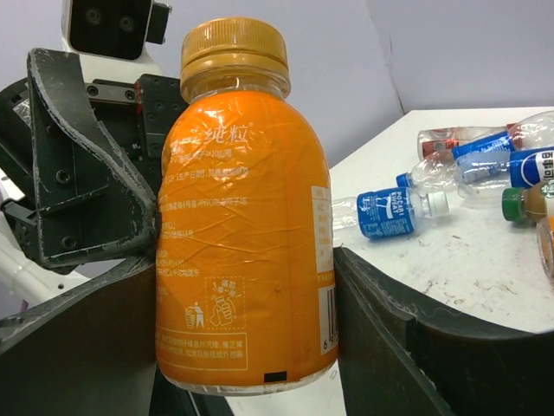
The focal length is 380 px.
depth at pixel (274, 162): 0.109 m
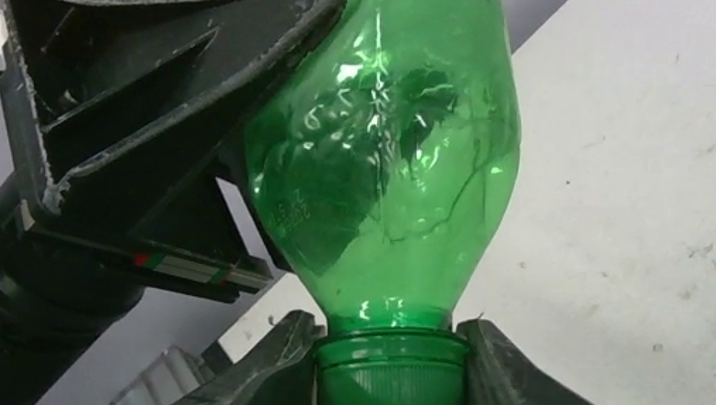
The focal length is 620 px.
depth at pixel (153, 234): 0.166 m
